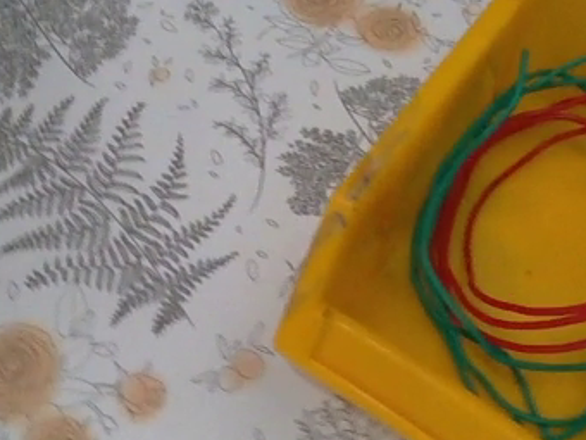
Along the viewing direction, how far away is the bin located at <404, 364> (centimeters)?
22.2
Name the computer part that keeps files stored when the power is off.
The storage drive, such as an SSD
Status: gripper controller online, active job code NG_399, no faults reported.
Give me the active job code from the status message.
NG_399
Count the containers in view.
There is one container in view.
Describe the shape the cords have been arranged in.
They are coiled into rounded loops.
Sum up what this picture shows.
A yellow plastic bin holding coiled green and red cords sits on a pale surface printed with grey ferns and peach flowers.
